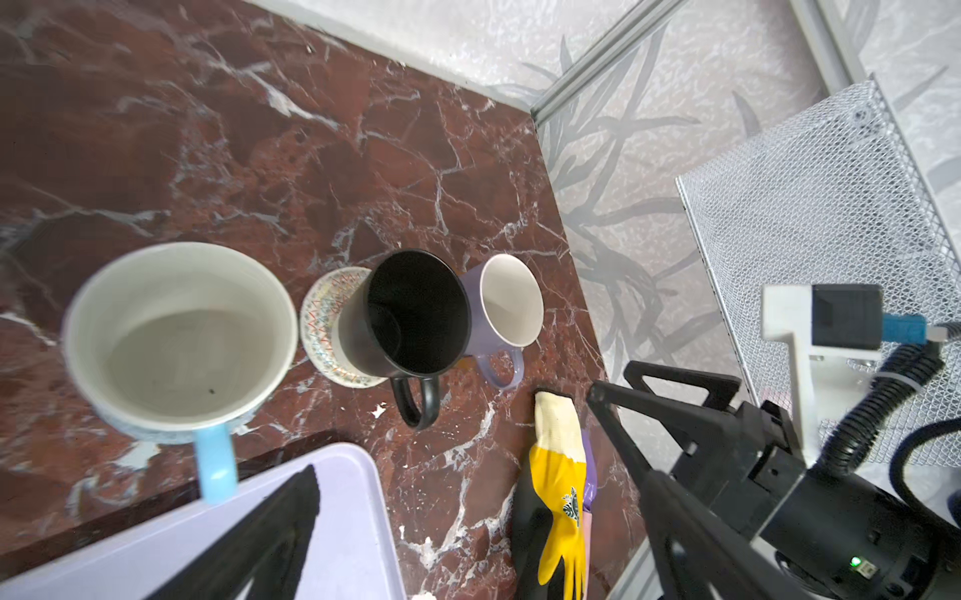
Input: Checking alignment with the white-lined lavender mug located at (x=502, y=286): does the arm go left or right? Reply in plain English.
Output: The answer is right.
Input: How much lateral travel brings the tool tip in line with the light-blue cup located at (x=181, y=319) in cm? Reply in plain English.
Output: Around 20.6 cm to the left.
Input: Is the glossy black mug located at (x=402, y=330) positioned less than 30 cm from the arm's fingertips?
Output: yes
Input: the depth at the white-lined lavender mug located at (x=502, y=286) in cm? Reply in plain English.
Output: Maybe 37.0 cm.
